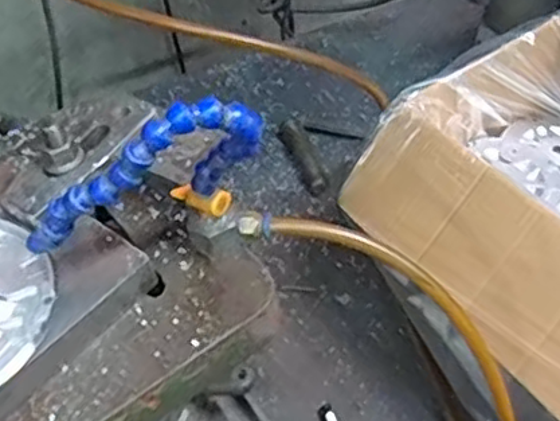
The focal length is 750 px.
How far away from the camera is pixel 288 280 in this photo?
86.4cm

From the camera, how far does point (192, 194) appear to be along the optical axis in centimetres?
47.0

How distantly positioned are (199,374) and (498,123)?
1.700 ft

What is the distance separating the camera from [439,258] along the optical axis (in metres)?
0.67

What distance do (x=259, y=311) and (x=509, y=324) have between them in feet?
0.84

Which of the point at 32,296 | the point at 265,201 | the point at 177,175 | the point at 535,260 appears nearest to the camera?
the point at 32,296

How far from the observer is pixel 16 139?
0.60 metres

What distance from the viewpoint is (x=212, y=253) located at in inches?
19.40

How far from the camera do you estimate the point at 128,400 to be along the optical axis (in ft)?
1.43

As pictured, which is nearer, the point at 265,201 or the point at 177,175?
the point at 177,175

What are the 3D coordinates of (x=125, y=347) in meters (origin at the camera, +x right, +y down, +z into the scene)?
(-0.088, 0.079, 0.456)

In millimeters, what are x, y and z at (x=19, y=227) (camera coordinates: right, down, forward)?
(-159, 10, 484)

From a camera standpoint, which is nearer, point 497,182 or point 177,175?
point 177,175

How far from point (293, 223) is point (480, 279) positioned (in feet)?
0.77

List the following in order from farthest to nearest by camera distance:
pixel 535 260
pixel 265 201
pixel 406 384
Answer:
1. pixel 265 201
2. pixel 406 384
3. pixel 535 260

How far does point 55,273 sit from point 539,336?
37.3cm

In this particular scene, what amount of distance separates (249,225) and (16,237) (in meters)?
0.14

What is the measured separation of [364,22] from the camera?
4.051 ft

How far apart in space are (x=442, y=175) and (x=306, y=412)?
0.892 feet

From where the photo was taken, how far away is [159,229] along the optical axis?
0.52 meters

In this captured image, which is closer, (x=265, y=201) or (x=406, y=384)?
(x=406, y=384)

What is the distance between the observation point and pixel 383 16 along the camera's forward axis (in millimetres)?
1238

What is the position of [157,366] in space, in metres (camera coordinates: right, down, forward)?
(-0.068, 0.088, 0.445)
